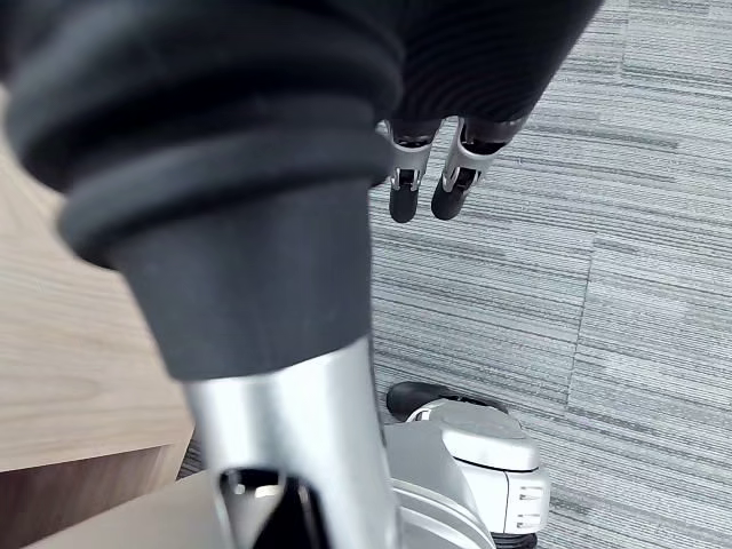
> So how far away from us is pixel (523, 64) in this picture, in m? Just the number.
0.068
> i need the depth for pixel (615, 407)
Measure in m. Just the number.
0.555
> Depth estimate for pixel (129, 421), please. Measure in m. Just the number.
0.469
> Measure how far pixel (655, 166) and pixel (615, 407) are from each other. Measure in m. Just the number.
0.457
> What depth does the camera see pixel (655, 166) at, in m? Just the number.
0.648
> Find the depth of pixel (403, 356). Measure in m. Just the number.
0.631
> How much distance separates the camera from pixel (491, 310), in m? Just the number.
0.629
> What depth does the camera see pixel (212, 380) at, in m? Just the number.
0.066
